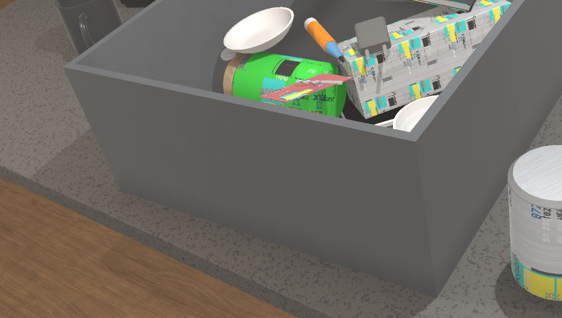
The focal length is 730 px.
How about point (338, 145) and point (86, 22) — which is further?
point (86, 22)

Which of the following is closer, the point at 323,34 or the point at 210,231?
the point at 210,231

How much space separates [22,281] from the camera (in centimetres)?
221.6

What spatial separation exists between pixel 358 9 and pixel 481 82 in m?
0.492

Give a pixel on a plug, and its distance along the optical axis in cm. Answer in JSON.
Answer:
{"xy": [372, 36], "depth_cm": 77.9}

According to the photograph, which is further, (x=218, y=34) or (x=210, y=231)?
(x=218, y=34)

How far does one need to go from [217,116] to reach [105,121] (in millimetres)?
177

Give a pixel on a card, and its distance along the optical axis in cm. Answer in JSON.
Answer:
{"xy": [303, 88], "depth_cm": 76.4}

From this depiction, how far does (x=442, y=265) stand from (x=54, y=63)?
772 mm

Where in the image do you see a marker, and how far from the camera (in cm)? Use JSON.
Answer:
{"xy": [323, 38], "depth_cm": 83.2}

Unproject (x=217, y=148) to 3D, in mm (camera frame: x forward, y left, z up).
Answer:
(677, 59, 10)

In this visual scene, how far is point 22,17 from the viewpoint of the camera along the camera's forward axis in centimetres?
134.5

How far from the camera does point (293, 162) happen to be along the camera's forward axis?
624mm

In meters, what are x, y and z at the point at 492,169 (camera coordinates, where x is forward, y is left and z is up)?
(0.674, -0.195, -0.010)

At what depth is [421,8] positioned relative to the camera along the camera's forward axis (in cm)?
103.0

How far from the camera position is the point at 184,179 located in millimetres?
749

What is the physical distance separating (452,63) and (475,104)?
21.0 cm

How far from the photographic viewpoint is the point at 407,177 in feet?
1.817

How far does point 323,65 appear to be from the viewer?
0.817 metres

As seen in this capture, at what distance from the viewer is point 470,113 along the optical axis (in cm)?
60.1
